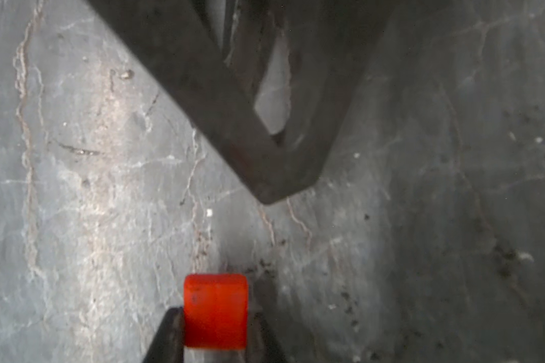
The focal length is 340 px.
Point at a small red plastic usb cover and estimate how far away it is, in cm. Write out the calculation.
Pixel: (215, 318)
Edge pixels: (183, 312), (247, 312)
Size in pixels = 247 - 183 = 64 px
True size: about 1.7 cm
Distance from the camera = focal length * true size / size in pixels = 340 * 1.7 / 64 = 9.0 cm
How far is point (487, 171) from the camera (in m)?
0.106
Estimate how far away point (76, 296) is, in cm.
11.4
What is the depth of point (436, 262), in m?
0.105
